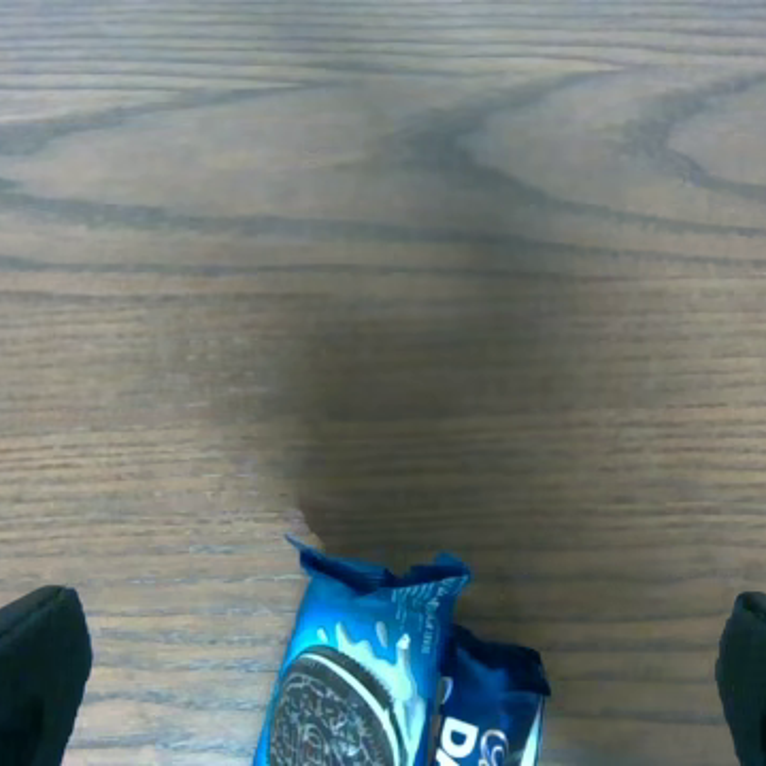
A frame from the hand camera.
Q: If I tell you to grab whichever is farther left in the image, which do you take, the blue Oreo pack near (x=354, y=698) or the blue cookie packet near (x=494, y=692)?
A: The blue Oreo pack.
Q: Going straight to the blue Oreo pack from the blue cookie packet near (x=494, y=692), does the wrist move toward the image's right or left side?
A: Left.
